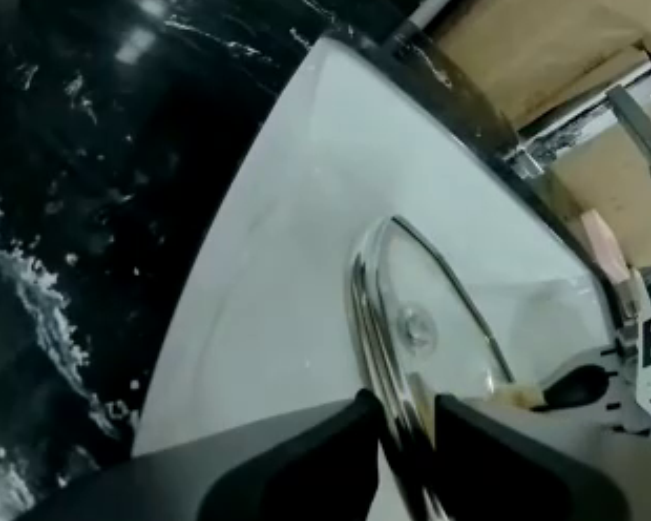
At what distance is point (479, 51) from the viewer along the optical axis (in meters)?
0.284

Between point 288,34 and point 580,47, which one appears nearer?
point 288,34

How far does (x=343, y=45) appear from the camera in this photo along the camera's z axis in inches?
6.94

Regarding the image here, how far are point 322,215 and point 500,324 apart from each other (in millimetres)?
276

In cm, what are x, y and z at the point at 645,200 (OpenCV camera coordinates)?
(43.2, -8.1, 29.0)

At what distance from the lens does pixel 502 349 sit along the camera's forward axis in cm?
35.2

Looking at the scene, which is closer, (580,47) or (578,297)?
(580,47)

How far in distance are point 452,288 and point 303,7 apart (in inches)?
12.60

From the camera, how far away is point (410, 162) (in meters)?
0.244

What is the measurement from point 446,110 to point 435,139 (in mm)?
32

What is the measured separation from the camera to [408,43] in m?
0.208

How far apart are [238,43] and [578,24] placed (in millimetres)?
302

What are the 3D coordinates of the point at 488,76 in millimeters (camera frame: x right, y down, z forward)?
(166, -200, 278)

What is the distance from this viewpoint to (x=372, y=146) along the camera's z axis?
23.6 cm

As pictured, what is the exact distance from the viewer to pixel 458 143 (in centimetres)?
22.5

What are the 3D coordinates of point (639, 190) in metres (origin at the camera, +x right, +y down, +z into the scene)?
(0.408, -0.093, 0.283)

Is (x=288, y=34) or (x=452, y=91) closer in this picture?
(x=288, y=34)

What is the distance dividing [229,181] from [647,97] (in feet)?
1.080

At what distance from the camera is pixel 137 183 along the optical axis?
73mm

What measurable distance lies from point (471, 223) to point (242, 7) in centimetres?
25.9

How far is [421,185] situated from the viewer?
260 millimetres

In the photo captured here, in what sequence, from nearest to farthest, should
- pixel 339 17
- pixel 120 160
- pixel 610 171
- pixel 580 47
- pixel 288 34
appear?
1. pixel 120 160
2. pixel 288 34
3. pixel 339 17
4. pixel 580 47
5. pixel 610 171

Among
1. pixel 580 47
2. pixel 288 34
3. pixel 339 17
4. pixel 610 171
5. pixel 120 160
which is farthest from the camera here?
pixel 610 171
